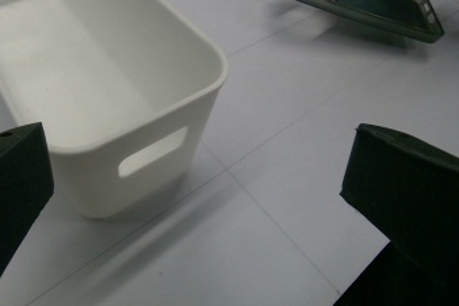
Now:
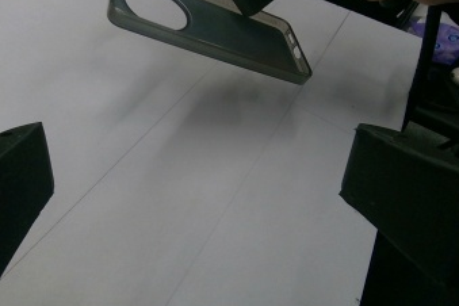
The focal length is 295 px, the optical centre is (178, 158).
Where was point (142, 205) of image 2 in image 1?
[279, 67]
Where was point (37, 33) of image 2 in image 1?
out of view
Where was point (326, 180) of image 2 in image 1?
[441, 94]
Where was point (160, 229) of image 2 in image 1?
[290, 84]
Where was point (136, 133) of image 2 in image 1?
[279, 25]
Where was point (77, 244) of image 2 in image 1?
[230, 76]
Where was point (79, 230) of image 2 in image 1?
[232, 69]
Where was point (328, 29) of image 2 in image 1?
out of view
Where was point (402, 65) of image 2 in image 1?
out of view
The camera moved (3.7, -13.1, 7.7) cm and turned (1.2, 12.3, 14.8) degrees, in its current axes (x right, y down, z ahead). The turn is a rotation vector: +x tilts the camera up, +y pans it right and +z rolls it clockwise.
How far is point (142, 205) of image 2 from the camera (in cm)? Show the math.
Same point in image 1: (279, 67)
Lens distortion: small
With the camera's turn undone = (279, 67) rotated by (-1.2, -12.3, -14.8) degrees = (188, 63)
Parallax in y = 63 - 205 = -142 px
Pixels from centre = 63 - 158 = -95 px
Depth = (focal length × move down - pixels from centre × move ahead) / parallax = (295 × (-13.1) - (-95) × 7.7) / (-142) = (-3864.5 - (-731.5)) / (-142) = -3133 / (-142) = 22.1 cm
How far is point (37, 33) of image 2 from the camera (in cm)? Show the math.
Same point in image 1: out of view, so can't triangulate
Depth ≈ 31.5 cm
